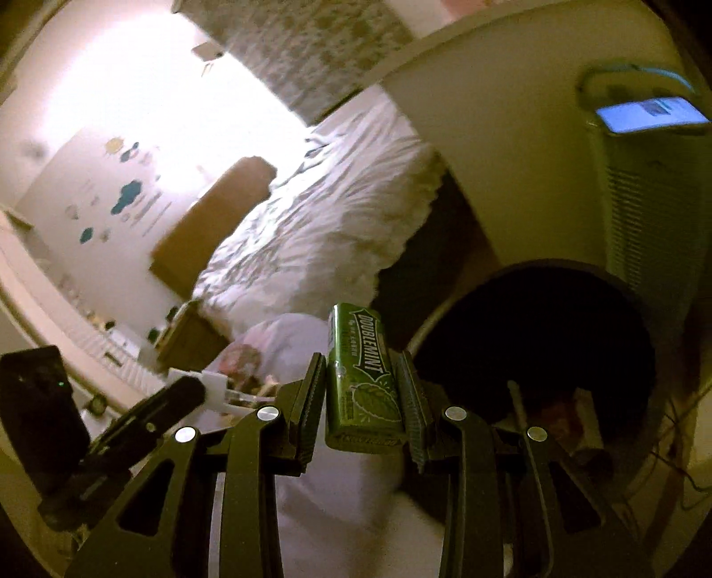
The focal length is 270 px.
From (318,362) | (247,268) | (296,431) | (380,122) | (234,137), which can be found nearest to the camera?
(296,431)

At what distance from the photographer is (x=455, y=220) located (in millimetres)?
966

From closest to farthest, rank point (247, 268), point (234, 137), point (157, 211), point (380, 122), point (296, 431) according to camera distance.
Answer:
point (296, 431) < point (380, 122) < point (247, 268) < point (157, 211) < point (234, 137)

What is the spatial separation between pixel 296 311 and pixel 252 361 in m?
0.24

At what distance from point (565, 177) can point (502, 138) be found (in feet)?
0.45

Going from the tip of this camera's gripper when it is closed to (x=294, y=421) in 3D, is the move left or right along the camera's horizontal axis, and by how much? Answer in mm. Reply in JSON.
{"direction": "left", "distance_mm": 21}

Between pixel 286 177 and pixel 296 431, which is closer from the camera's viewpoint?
pixel 296 431

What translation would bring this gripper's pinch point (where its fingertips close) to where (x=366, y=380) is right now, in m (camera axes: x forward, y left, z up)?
(-0.018, -0.003, 0.002)

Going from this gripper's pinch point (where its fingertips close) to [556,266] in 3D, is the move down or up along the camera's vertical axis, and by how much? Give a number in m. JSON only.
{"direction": "up", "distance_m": 0.069}

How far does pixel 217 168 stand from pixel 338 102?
149.8 cm

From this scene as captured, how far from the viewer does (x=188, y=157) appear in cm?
214.5

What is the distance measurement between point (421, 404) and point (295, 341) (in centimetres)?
28.1

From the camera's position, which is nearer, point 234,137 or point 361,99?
point 361,99

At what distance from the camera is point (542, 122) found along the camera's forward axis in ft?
1.00

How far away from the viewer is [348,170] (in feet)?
4.30

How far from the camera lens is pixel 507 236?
22.70 inches

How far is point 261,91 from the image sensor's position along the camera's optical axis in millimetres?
1805

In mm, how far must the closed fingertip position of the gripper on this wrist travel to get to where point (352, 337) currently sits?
18

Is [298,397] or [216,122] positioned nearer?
[298,397]

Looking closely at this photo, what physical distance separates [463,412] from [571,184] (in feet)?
1.70

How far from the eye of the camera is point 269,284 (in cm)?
78.7

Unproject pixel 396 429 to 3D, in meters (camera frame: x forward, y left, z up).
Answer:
(0.094, -0.015, -0.049)

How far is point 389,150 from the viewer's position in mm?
937

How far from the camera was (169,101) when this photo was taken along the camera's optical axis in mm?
1815

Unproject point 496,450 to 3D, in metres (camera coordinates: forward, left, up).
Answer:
(0.066, -0.042, -0.046)

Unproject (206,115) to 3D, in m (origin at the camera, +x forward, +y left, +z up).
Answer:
(2.109, 1.580, 1.910)

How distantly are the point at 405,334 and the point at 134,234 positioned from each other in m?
2.55
